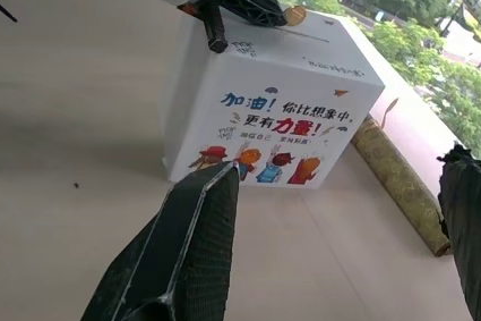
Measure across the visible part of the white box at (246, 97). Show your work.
Actual span ≈ 22.9 cm
Edges: (165, 95), (374, 102)
Span in pixels = √((374 - 165)² + (102 - 95)²) = 209 px
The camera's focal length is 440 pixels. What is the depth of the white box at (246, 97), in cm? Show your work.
Depth = focal length · actual span / span in pixels = 440 · 22.9 / 209 = 48.2 cm
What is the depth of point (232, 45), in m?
0.403
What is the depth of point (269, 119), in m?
0.455
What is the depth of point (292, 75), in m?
0.432
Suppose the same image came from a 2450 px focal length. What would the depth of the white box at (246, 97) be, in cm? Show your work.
Depth = focal length · actual span / span in pixels = 2450 · 22.9 / 209 = 268.4 cm
